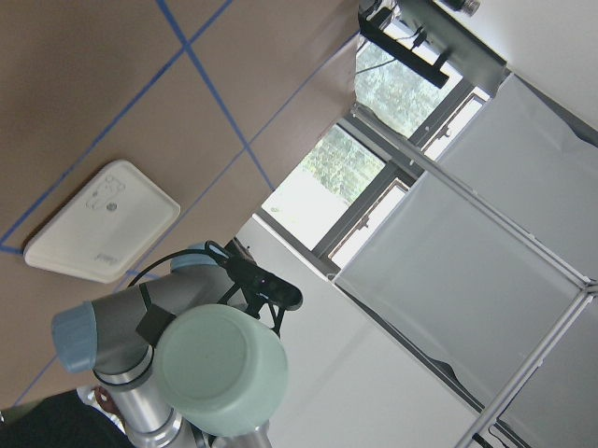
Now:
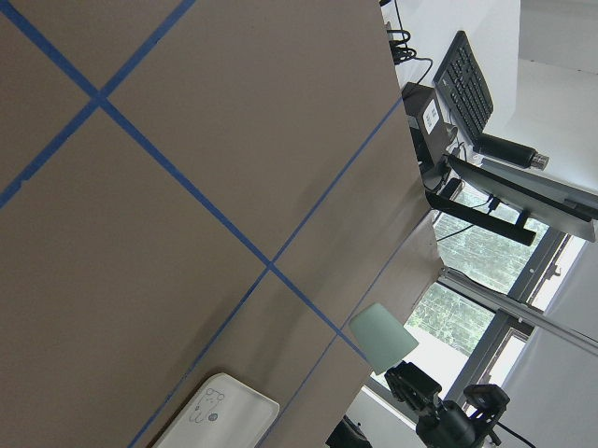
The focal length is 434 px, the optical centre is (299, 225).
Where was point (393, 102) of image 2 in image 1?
out of view
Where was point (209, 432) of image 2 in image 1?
[107, 222]
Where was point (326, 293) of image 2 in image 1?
[241, 99]
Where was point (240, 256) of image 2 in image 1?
[153, 23]
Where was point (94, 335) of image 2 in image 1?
out of view
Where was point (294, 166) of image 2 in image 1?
out of view
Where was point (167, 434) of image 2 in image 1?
[62, 214]
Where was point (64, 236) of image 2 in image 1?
out of view
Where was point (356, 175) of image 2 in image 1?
out of view
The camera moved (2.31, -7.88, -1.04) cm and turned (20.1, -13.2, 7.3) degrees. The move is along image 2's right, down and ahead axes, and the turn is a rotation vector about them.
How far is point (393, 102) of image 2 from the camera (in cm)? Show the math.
Match in image 1: out of view, so can't triangulate
Depth by eye ≈ 79.8 cm
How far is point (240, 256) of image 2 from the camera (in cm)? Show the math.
Match in image 1: (153, 23)
Lens distortion: small
Without the rotation = (153, 23) rotated by (-20.1, 13.2, -7.3) degrees = (254, 205)
Disparity in y = 205 - 256 = -51 px
Pixels from centre = 205 - 225 = -20 px
Depth = (focal length * move down - pixels from centre * move ahead) / disparity = (434 * (-7.88) - (-20) * (-1.04)) / (-51) = (-3419.92 - 20.8) / (-51) = -3440.72 / (-51) = 67.5 cm
